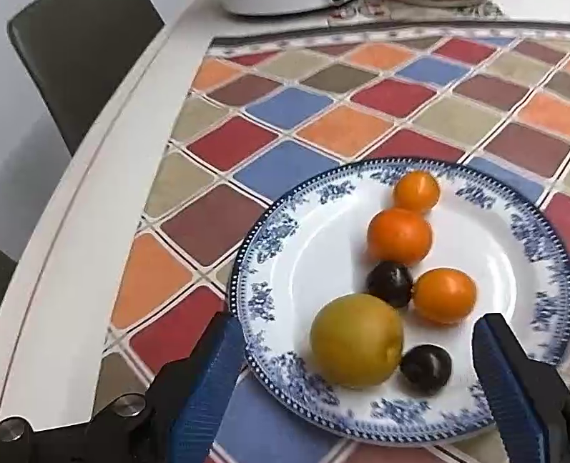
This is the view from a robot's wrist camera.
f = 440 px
| the surface at (x=3, y=40) distance from viewpoint | 831 mm. |
| sensor-to-surface at (x=86, y=15) distance | 686 mm. |
| less depth (the surface at (x=567, y=46) vs the surface at (x=392, y=447)) | The surface at (x=392, y=447). |
| the surface at (x=320, y=436) vs the surface at (x=174, y=307) nearer | The surface at (x=320, y=436). |
| the surface at (x=402, y=369) depth (from camera) | 214 mm. |
